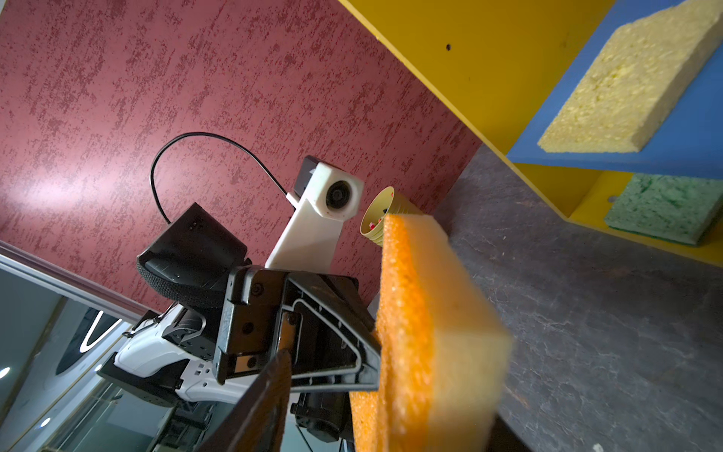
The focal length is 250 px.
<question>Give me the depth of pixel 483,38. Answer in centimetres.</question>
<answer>Approx. 26.6 cm</answer>
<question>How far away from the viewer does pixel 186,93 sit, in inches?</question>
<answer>Approx. 21.9 in</answer>
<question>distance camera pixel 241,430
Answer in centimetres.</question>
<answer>Approx. 6.1 cm</answer>
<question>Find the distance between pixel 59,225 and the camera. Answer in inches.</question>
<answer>Approx. 22.7 in</answer>
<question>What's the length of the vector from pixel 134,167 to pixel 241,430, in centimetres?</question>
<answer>Approx. 71.5 cm</answer>
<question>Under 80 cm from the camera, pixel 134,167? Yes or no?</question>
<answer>Yes</answer>
